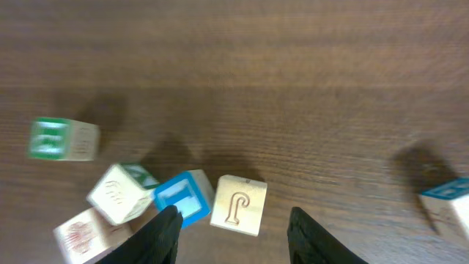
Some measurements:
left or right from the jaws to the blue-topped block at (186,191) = left
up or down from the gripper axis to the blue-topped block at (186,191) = down
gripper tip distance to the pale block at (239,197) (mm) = 53
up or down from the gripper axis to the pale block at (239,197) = down
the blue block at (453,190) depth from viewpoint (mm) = 144
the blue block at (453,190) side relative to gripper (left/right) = right
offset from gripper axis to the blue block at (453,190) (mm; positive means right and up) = [135, -21]
